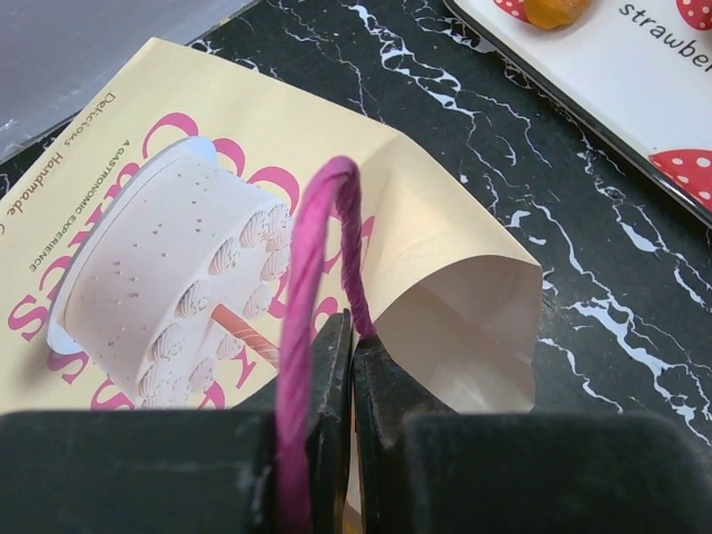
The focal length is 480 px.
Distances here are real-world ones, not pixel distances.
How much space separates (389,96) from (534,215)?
0.482 feet

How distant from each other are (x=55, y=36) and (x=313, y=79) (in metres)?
0.214

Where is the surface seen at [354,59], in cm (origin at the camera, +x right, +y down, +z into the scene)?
(-0.1, -17.1, 39.7)

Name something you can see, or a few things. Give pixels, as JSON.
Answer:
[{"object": "paper bag", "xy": [117, 146]}]

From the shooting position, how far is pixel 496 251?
0.150 meters

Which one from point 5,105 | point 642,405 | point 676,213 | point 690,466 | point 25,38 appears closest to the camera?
point 690,466

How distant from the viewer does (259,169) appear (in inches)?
7.81

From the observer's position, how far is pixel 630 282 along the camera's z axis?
304 mm

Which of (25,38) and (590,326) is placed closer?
(590,326)

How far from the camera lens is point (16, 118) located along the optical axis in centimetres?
42.4

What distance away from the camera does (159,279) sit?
0.184 meters

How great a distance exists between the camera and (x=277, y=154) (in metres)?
0.198

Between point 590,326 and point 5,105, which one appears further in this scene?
point 5,105

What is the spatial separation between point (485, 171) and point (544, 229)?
0.194 ft

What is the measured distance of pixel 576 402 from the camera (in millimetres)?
286

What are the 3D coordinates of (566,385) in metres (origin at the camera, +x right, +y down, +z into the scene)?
(0.128, 0.072, 0.290)

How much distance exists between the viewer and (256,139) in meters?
0.206

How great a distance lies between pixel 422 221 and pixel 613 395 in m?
0.208
